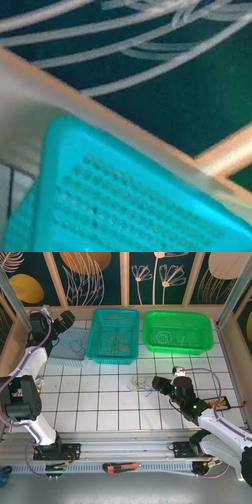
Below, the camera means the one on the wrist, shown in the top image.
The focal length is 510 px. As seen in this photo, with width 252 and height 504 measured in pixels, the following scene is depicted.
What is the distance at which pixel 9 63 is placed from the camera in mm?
362

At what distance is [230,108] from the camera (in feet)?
1.37

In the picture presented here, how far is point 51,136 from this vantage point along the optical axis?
0.35 metres

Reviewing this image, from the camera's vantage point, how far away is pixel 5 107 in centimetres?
39.6

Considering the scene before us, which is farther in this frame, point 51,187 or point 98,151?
point 98,151

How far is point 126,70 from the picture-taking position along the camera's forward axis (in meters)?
0.38

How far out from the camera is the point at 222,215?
1.520 ft

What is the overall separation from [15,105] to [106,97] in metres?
0.07

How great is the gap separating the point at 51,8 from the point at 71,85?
0.07 metres

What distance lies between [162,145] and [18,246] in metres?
0.16

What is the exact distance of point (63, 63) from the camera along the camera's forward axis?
36.7cm

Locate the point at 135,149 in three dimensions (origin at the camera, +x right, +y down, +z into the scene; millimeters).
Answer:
(7, 20, 418)

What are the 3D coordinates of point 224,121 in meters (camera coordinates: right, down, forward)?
(0.080, -0.003, 0.430)

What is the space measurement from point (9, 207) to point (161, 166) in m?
0.14

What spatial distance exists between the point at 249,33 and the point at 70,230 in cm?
21.9

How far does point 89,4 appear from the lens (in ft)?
1.09

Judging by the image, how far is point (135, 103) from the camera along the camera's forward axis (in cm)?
40.6

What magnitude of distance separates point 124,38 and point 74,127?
0.07m

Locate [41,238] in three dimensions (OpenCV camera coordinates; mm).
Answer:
(-51, 67, 294)
